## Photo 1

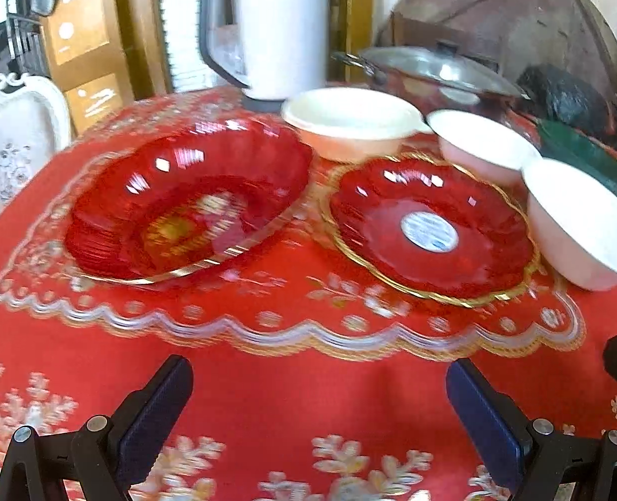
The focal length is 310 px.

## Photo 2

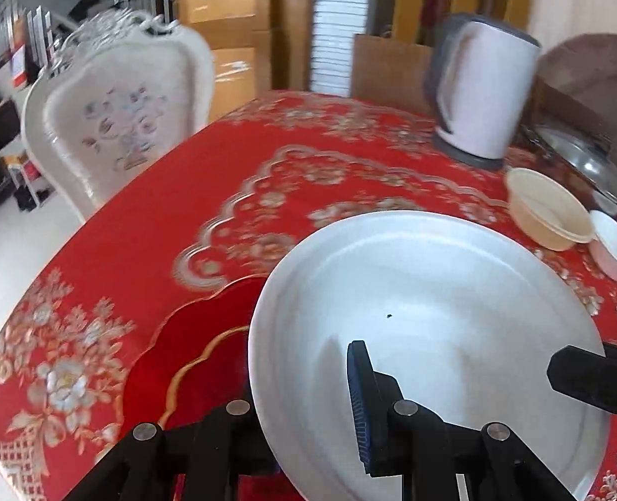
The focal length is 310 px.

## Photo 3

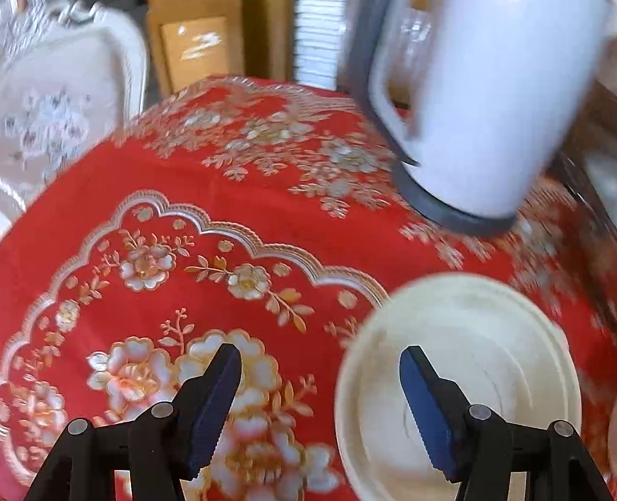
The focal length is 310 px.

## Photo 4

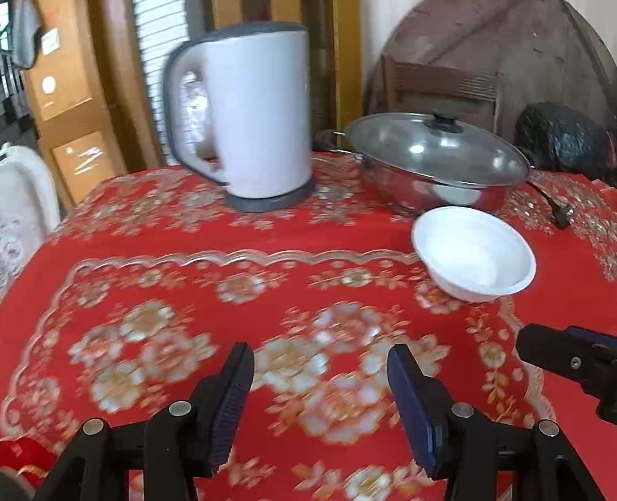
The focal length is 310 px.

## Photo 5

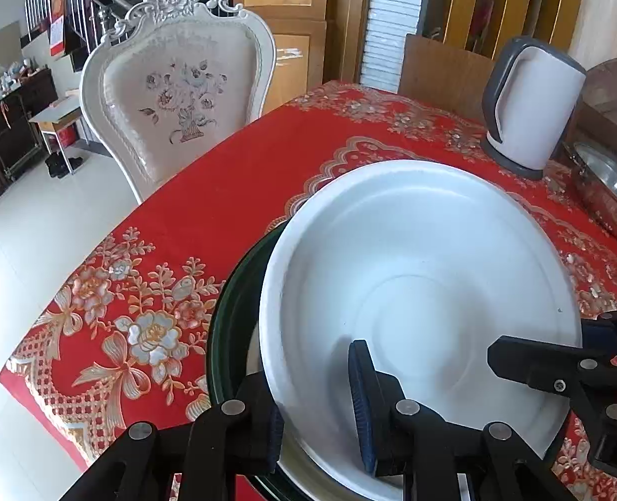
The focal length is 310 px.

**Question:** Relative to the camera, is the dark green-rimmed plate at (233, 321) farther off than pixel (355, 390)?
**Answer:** yes

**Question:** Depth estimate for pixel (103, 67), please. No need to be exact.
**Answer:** 0.45 m

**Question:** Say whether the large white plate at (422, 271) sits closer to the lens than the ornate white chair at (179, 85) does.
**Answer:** yes

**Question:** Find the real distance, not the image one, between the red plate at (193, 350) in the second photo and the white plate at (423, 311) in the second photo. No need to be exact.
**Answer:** 0.13 m

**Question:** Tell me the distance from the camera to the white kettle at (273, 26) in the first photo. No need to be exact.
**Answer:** 0.33 m

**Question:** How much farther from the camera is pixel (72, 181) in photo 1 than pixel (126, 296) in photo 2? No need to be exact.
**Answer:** 0.09 m

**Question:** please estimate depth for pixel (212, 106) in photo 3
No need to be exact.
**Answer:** 0.38 m

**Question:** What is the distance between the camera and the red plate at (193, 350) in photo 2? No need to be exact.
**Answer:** 0.17 m

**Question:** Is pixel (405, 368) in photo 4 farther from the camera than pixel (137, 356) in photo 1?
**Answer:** no

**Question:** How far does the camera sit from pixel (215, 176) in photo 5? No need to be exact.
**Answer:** 0.37 m

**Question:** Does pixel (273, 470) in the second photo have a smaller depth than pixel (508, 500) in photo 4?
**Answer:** yes

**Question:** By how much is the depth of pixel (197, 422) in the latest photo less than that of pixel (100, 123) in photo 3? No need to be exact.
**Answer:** 0.43 m

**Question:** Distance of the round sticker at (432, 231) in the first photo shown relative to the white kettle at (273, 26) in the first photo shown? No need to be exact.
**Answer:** 0.34 m

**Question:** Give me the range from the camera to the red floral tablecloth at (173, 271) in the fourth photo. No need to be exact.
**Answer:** 0.33 m

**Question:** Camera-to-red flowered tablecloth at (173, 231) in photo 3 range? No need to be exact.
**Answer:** 0.23 m

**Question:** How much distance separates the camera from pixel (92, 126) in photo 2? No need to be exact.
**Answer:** 0.52 m

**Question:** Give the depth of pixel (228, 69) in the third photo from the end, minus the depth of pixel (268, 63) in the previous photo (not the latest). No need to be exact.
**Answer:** 0.48 m

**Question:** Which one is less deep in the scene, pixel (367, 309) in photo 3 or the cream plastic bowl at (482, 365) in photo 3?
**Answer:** the cream plastic bowl at (482, 365) in photo 3

